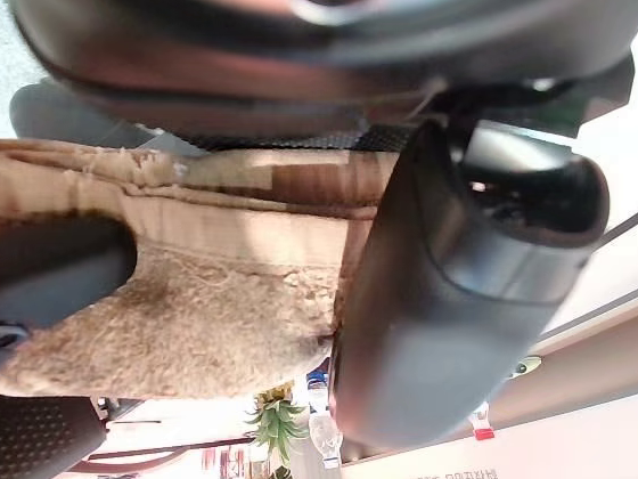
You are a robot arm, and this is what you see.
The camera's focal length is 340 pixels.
Q1. Tell which is farther away: the spot at pixel column 59, row 455 or the spot at pixel column 100, row 75.
A1. spot at pixel column 59, row 455

Q2. Measure the spot at pixel column 112, row 357 to the spot at pixel column 210, row 188, straight line. (in mm) A rough figure will do. Leave out the unit.
A2. 51

Q3. Give me the range from the camera to the spot at pixel column 412, row 427. (in mm) A rough figure will do. Leave out the unit.
A3. 90

